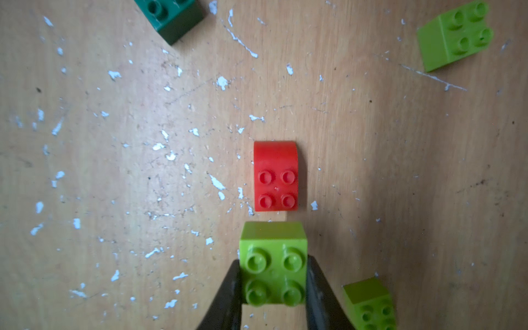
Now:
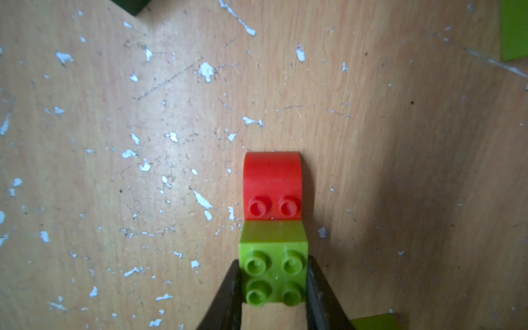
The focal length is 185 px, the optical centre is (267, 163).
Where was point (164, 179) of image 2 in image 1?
[186, 166]
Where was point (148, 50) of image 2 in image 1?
[180, 68]
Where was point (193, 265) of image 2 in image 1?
[208, 242]
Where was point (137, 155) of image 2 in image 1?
[165, 147]
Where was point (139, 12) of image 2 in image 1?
[174, 43]
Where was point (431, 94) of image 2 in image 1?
[382, 95]
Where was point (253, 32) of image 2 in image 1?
[256, 55]
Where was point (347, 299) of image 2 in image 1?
[340, 265]
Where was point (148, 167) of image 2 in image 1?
[173, 156]
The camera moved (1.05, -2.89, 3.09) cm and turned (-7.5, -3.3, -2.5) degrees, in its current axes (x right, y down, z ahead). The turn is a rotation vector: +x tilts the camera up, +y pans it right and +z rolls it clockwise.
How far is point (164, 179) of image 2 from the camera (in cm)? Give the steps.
Match in image 1: (186, 166)
Lens distortion: small
With the camera's turn undone = (186, 166) rotated by (7.5, 3.3, 2.5) degrees = (198, 139)
Disparity in y = 139 - 179 = -40 px
Pixels from centre = 139 - 163 = -24 px
Depth = (focal length * move down - pixels from centre * move ahead) / disparity = (185 * (-2.89) - (-24) * 3.09) / (-40) = (-534.65 - (-74.16)) / (-40) = -460.49 / (-40) = 11.5 cm
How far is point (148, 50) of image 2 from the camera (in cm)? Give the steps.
Match in image 1: (180, 68)
Lens distortion: small, but non-square pixels can throw off triangulation
Depth by eye: about 10.1 cm
